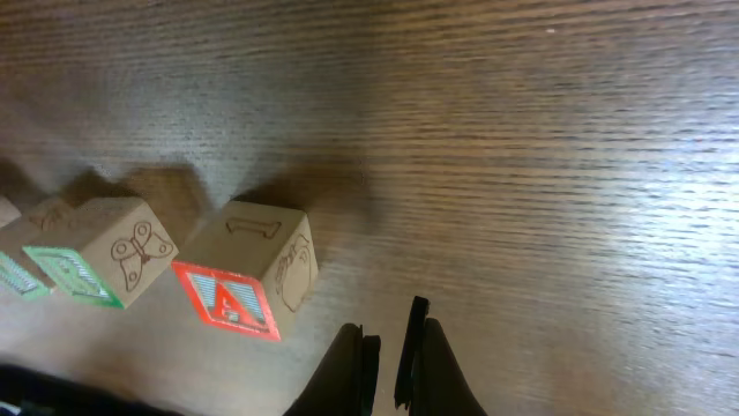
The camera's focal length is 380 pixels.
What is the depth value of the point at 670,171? 8.2 centimeters
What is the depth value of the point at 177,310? 19.2 centimeters
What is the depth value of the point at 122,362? 26.8 centimeters
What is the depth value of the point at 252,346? 19.1 centimeters
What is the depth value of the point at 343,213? 11.8 centimeters
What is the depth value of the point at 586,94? 7.8 centimeters
